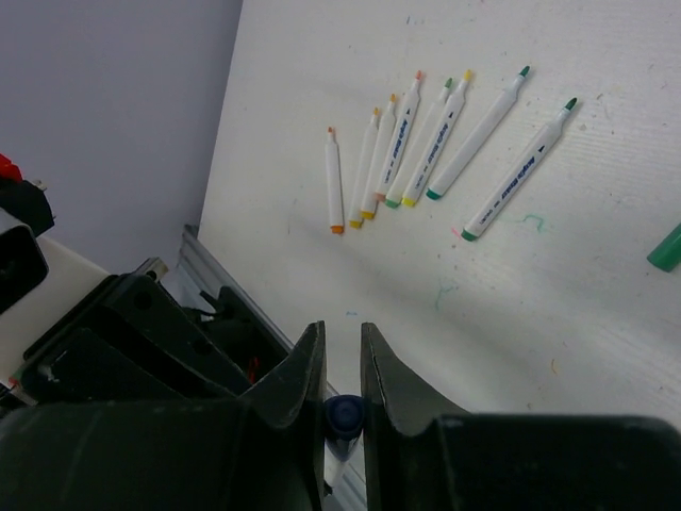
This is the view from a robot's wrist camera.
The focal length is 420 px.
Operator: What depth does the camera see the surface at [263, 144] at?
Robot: 55.3 cm.
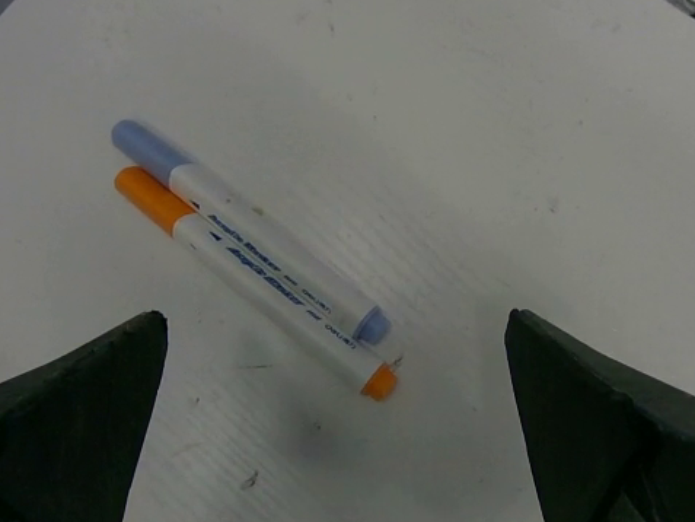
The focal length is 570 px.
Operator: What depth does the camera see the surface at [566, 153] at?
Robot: 19.0 cm.
